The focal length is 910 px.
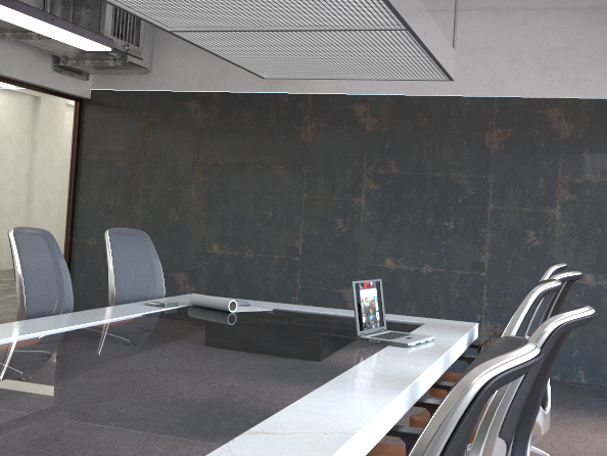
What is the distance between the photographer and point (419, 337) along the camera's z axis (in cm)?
447

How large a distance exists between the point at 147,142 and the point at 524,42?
3.94 meters

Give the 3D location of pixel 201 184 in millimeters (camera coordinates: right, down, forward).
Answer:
(-1054, -450, 9336)

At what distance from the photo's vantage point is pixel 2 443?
2.14 meters

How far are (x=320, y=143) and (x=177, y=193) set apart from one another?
1.62 m

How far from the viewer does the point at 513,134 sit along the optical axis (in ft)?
27.7

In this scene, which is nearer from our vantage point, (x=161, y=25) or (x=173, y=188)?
(x=161, y=25)

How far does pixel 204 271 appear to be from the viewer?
30.6ft

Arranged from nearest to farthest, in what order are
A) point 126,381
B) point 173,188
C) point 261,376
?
point 126,381 → point 261,376 → point 173,188

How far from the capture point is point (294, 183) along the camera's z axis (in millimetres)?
9051

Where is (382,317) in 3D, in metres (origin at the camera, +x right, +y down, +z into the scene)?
(0.40, 0.45, 4.66)

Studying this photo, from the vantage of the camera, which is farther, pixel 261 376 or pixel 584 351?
pixel 584 351

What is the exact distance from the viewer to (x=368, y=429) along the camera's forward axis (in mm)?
2633

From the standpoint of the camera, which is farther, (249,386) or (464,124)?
(464,124)

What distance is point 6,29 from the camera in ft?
23.5

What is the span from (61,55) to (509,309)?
15.7 feet

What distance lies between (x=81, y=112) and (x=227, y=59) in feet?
14.5

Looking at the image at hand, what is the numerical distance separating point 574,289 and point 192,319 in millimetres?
4656

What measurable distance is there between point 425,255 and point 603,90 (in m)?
2.18

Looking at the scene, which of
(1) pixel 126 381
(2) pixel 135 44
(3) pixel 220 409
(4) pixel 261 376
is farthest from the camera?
(2) pixel 135 44

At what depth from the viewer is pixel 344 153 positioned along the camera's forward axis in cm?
891

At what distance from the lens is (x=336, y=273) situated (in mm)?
8928

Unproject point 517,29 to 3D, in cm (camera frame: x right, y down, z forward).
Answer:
(198, -185, 844)
